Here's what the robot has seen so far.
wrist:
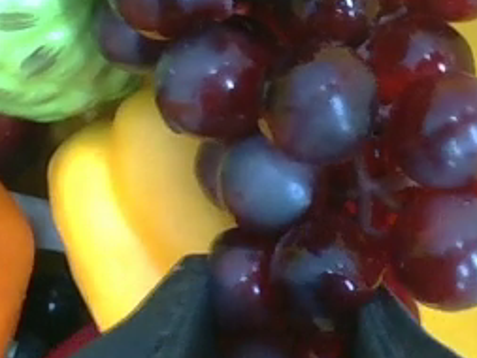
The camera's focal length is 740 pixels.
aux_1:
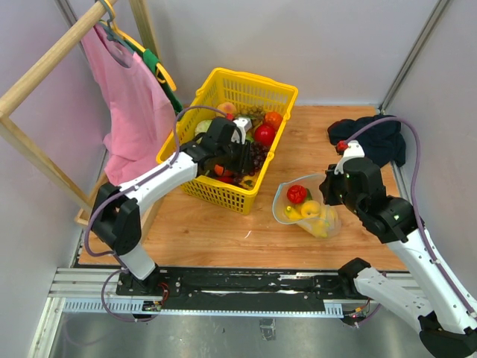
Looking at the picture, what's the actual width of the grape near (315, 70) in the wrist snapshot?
0.7 in
